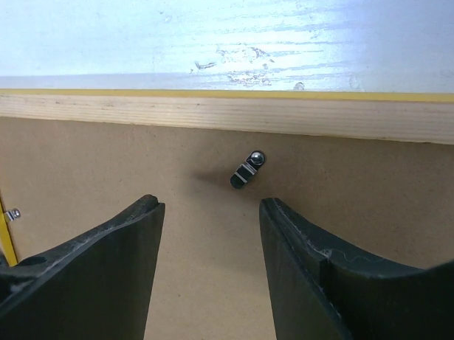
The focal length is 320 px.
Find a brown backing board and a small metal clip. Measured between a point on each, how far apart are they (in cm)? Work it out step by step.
Brown backing board: at (426, 201), depth ≈ 12.9 cm
Small metal clip: at (247, 170), depth ≈ 15.3 cm
Difference across the image ≈ 7.1 cm
Depth difference = 15.3 - 12.9 = 2.4 cm
Total distance = √(difference across the image² + depth difference²) = √(7.1² + 2.4²) = 7.5 cm
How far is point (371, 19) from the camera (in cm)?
12.2
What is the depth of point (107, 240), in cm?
9.0
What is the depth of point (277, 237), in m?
0.11
